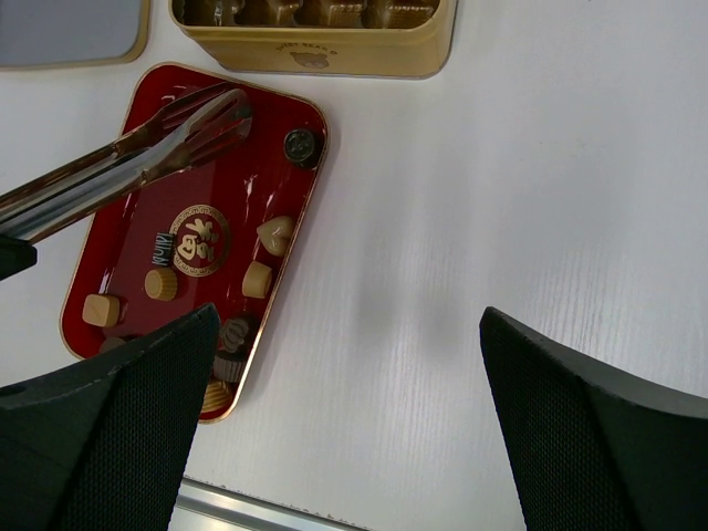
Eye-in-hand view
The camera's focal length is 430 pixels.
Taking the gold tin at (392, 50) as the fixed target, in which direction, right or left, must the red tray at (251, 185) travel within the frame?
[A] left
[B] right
[B]

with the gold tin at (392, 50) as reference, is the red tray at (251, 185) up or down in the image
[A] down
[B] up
[A]

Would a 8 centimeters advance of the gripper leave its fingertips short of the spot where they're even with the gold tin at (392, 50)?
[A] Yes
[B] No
[A]

